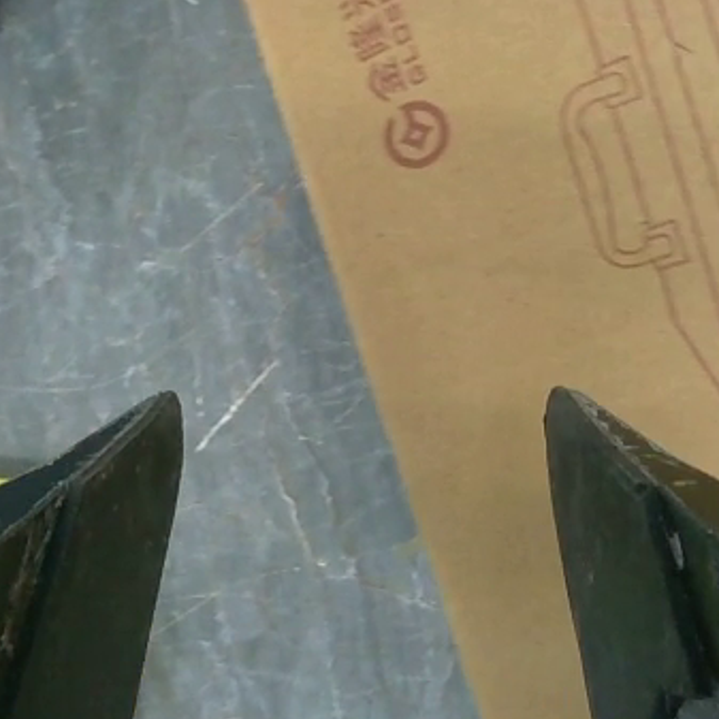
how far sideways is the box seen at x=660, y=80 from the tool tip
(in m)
right by 0.06
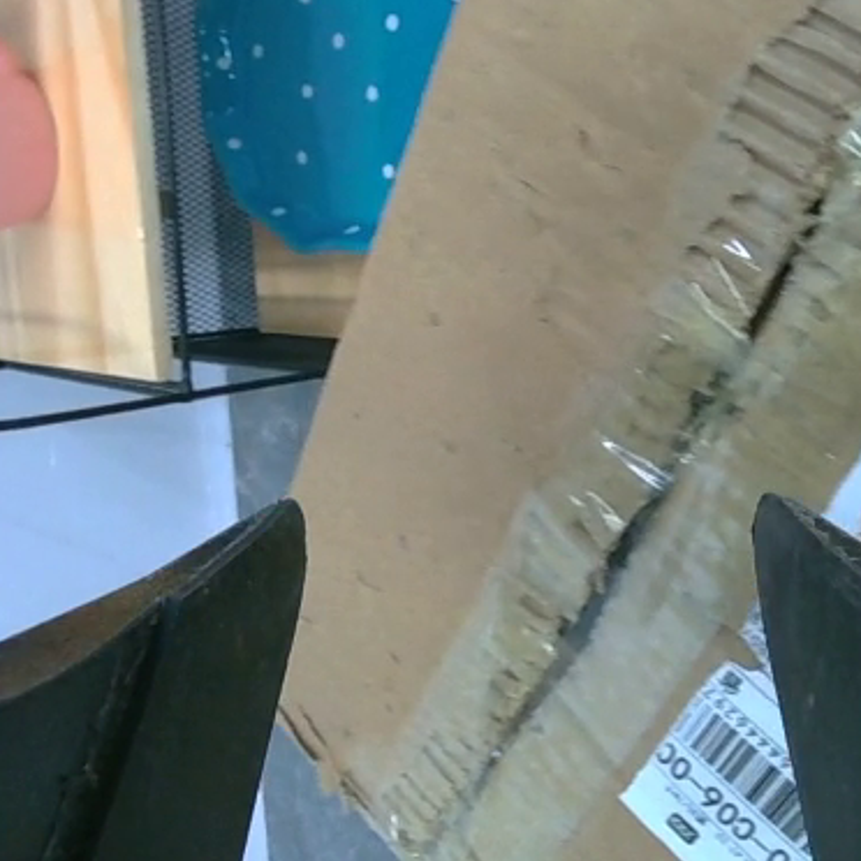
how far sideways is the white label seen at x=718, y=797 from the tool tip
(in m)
right by 0.04
